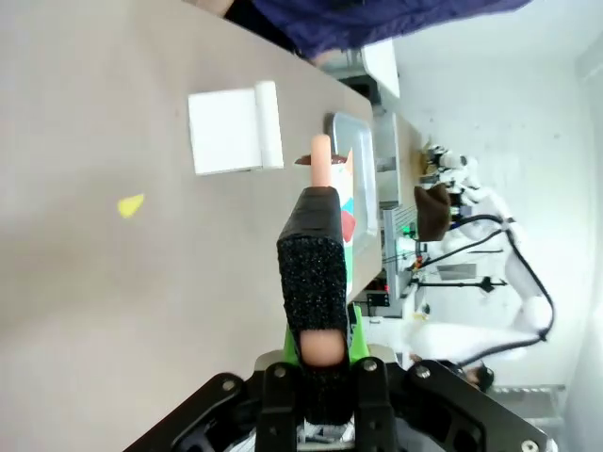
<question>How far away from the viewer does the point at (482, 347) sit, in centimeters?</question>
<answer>87.4</answer>
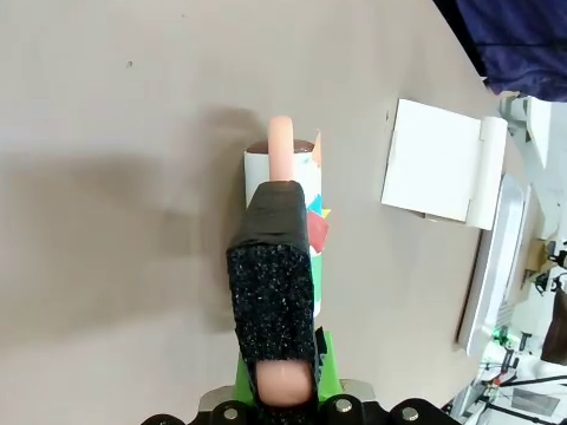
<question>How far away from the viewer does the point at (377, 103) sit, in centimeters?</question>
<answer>36.1</answer>
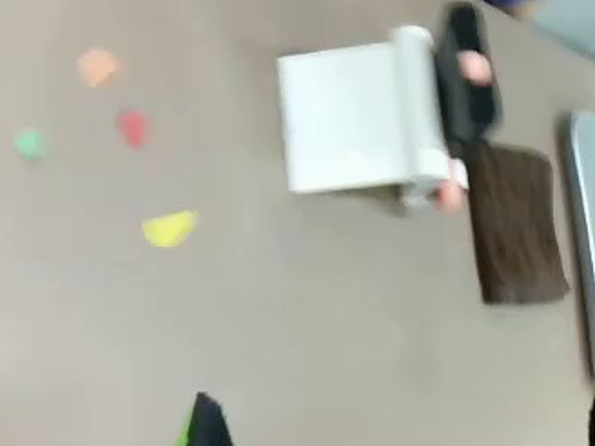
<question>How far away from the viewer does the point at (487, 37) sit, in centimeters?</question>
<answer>68.5</answer>
